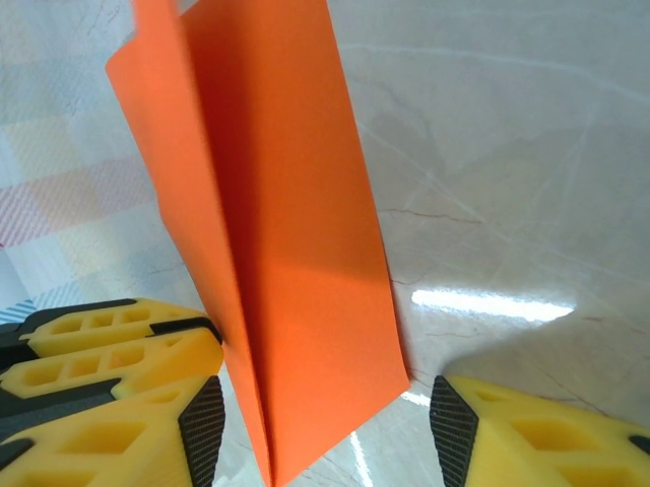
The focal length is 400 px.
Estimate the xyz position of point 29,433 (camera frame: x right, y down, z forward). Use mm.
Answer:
(-47, 31, 64)

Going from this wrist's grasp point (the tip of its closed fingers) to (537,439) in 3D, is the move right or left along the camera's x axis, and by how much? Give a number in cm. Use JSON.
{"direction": "right", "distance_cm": 3.7}

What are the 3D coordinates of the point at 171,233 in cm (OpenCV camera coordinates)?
(-5.9, -0.4, 15.8)

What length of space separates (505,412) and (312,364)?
0.204 ft

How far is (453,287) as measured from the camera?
0.079 m

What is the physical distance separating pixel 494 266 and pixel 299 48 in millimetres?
57

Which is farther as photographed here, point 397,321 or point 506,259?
point 397,321

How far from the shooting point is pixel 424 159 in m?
0.073

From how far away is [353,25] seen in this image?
7.1cm

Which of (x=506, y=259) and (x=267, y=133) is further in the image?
(x=267, y=133)

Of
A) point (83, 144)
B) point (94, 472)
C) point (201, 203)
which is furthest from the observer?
point (83, 144)

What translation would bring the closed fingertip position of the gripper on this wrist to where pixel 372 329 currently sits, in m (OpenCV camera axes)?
(0.011, -0.014, 0.005)

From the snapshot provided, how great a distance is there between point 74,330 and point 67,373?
3.5cm

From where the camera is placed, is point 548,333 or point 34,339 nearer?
point 548,333

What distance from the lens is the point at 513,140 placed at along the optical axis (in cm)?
6.1

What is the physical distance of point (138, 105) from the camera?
5.21 inches

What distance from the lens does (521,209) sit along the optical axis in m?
0.064

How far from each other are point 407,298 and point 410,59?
0.160 ft

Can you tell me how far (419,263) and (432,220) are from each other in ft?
0.034

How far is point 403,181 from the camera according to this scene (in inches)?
3.05

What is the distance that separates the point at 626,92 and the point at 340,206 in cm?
5.3

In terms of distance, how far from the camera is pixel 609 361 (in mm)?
65

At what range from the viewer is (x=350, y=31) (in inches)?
2.84

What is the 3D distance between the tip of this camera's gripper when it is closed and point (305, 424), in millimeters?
55

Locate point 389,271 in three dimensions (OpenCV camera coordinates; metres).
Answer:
(0.015, 0.006, 0.089)

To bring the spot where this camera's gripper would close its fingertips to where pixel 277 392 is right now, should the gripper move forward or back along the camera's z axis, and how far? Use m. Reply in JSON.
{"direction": "forward", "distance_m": 0.049}

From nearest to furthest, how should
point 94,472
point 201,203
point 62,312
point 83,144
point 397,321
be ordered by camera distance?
point 94,472
point 397,321
point 201,203
point 62,312
point 83,144
